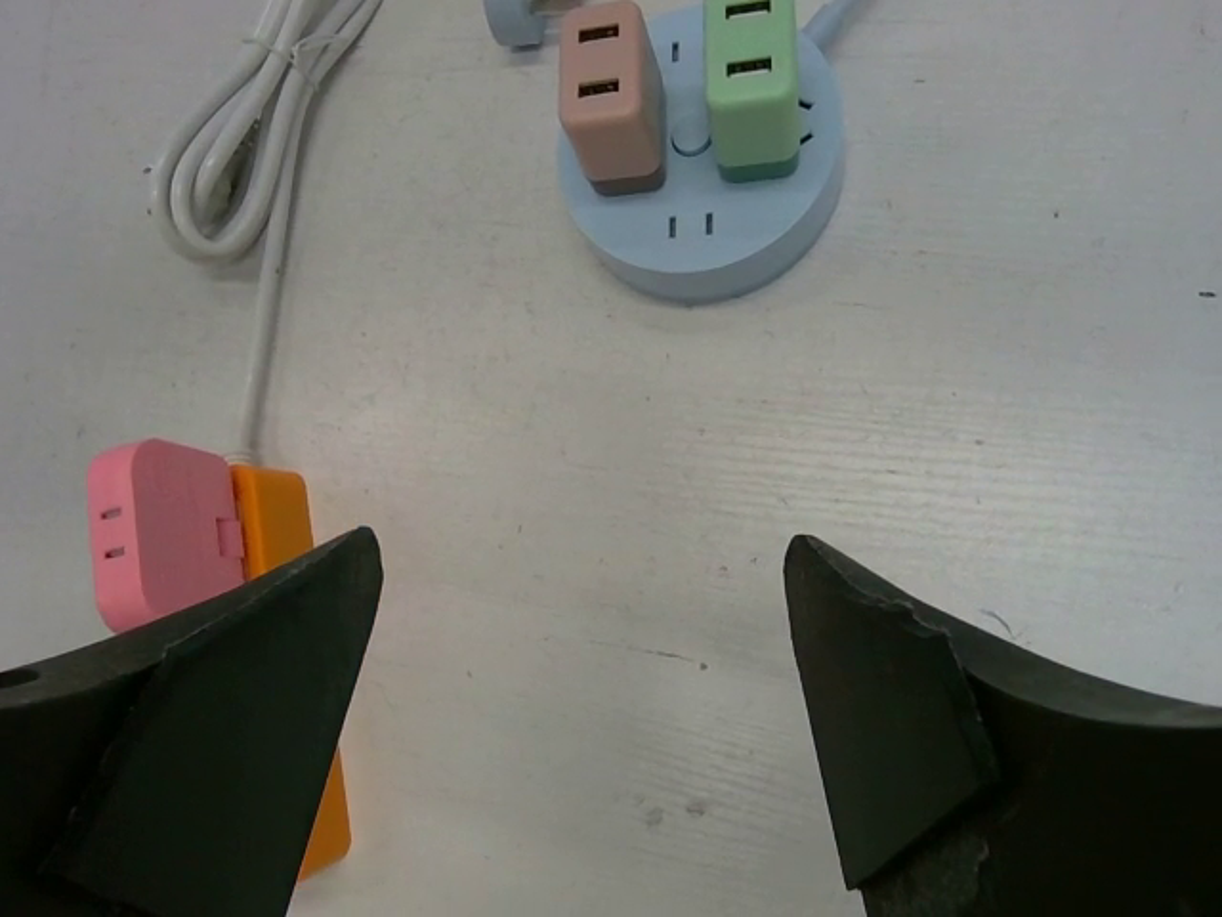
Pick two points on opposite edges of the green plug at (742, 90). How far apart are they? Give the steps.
True size: about 2.5 cm
Endpoints: (704, 92), (796, 88)
Size in the image = sqrt((796 - 704)^2 + (92 - 88)^2) = 92 px
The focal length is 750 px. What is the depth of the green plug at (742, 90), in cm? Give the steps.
Distance = focal length * true size / size in the image = 750 * 2.5 / 92 = 20.4 cm
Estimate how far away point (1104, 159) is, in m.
0.248
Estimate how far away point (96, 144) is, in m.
0.380
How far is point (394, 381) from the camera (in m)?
0.313
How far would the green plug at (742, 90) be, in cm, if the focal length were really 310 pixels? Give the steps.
Distance = focal length * true size / size in the image = 310 * 2.5 / 92 = 8.4 cm
